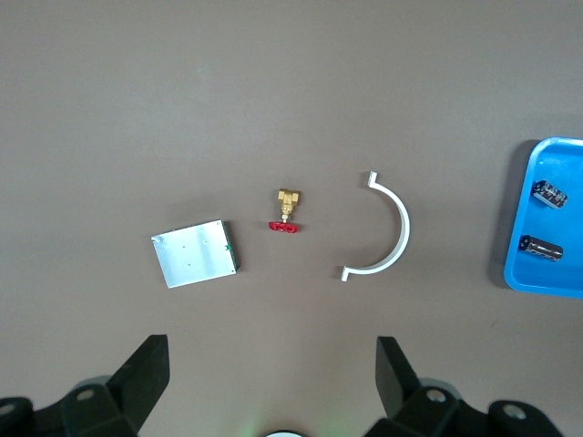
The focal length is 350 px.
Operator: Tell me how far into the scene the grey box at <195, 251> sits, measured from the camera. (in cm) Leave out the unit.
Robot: 62
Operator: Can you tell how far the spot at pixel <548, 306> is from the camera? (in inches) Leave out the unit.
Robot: 25
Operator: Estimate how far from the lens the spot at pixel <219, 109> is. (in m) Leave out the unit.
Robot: 0.61
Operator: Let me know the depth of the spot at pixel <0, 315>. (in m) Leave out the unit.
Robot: 0.70
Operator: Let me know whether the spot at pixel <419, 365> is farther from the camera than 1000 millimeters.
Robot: no
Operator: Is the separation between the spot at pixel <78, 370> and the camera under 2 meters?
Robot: yes
